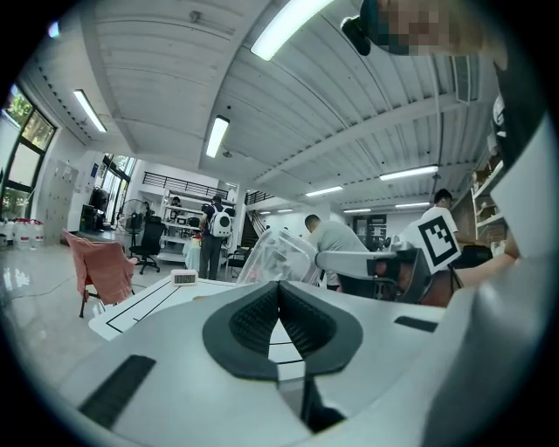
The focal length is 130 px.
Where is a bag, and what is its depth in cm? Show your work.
Location: (220, 223)
Edges: (220, 211), (220, 237)
Apparent size = 237 - 211 = 26 px
Physical size ≈ 42.8 cm
Distance from the camera = focal length · physical size / apparent size = 130 · 42.8 / 26 = 214.0 cm
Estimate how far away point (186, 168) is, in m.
3.198
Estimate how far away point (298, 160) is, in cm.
274.7
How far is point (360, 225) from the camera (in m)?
4.759
